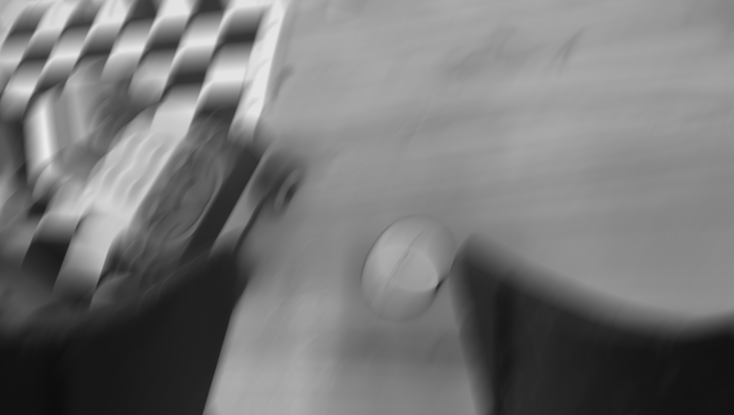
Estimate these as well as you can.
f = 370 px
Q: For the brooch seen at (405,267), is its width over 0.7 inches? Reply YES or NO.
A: YES
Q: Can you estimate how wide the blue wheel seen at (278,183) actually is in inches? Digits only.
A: 1.0
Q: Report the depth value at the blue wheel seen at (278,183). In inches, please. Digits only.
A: 8.5
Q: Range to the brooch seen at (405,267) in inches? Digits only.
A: 7.9
